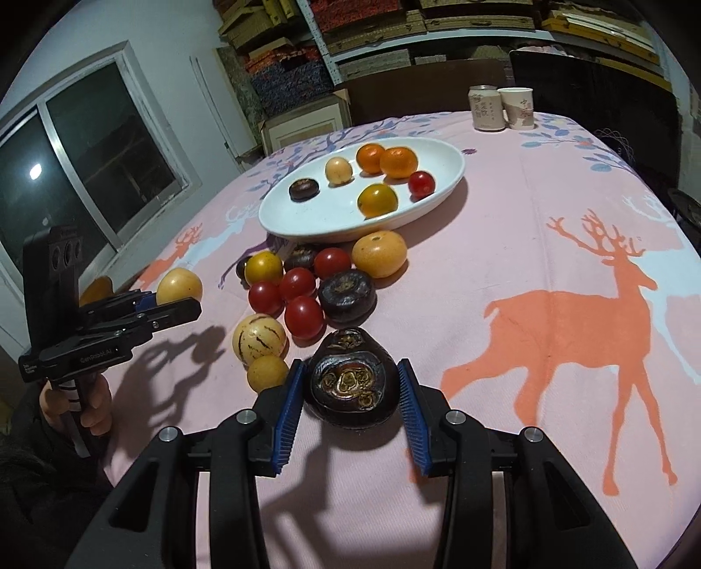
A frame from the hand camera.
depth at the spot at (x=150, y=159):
108.4 centimetres
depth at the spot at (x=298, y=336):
18.8 centimetres
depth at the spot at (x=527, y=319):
14.5 centimetres
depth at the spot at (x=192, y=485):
5.7 centimetres
